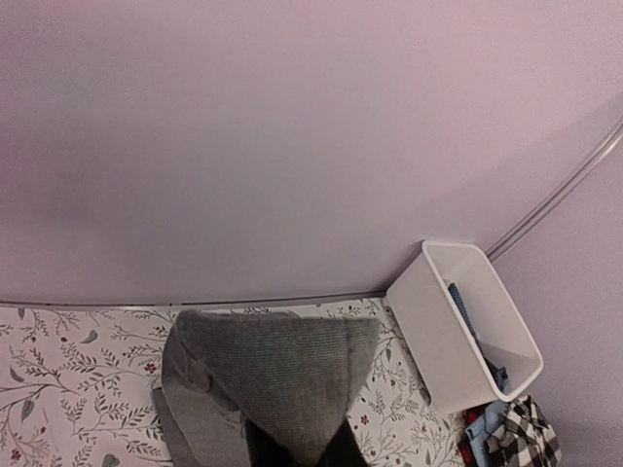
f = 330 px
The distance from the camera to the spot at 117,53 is 18.4 cm.
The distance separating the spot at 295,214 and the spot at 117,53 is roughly 27.4 cm.
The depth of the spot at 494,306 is 69.4 cm.
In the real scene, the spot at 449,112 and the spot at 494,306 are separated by 55.0 cm, point to point.
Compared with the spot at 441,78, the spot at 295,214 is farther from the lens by 10.4 cm.
